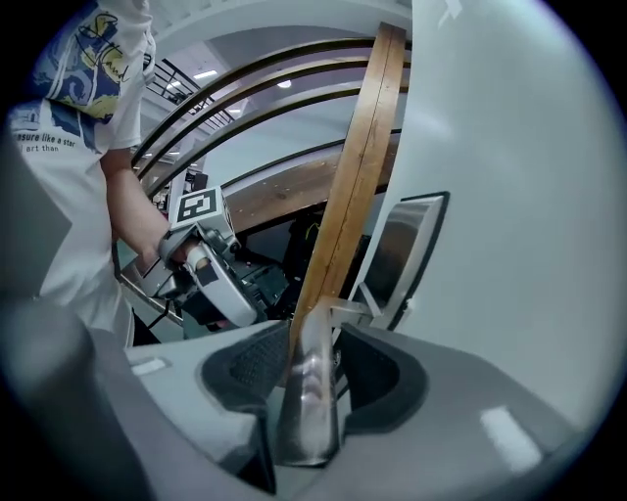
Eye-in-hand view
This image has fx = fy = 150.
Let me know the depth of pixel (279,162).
69.0 in
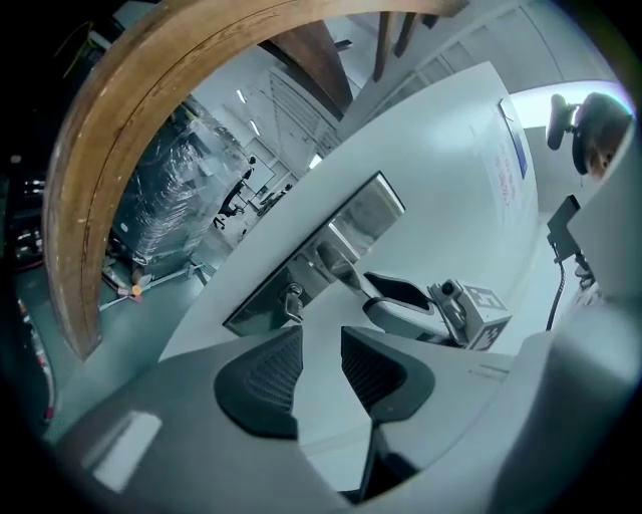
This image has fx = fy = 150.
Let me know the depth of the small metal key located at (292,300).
7.9 in
